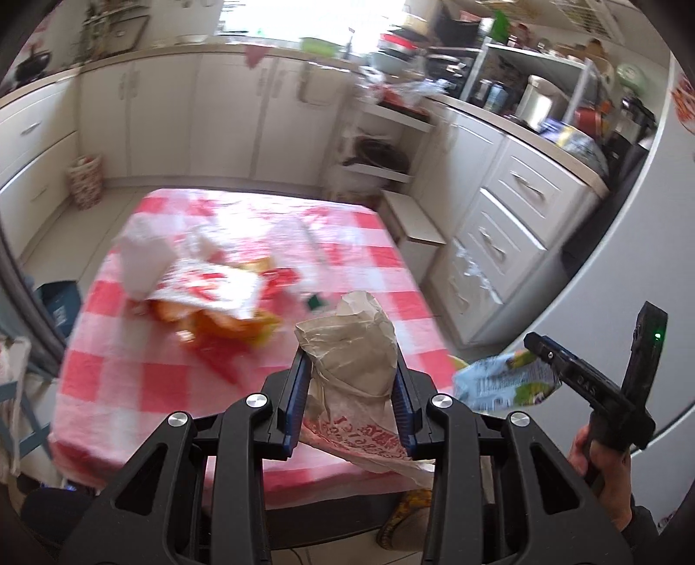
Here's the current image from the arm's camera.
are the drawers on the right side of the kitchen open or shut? they're shut
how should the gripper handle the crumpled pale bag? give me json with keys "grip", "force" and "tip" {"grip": "pinch it from both sides", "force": "light", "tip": "move slowly so the thin material doesn't slip or tear"}
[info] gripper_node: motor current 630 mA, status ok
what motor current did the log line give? the log gave a motor current of 630 mA.
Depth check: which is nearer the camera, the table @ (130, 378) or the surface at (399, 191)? the table @ (130, 378)
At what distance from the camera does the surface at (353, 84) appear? 94.0 cm
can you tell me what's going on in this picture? a black gripper is holding a crumpled pale bag over a table with a red and white checked cloth in a kitchen, while a hand on the right holds another black gripper with a colourful packet.
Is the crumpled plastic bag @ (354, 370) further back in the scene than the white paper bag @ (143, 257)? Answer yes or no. no
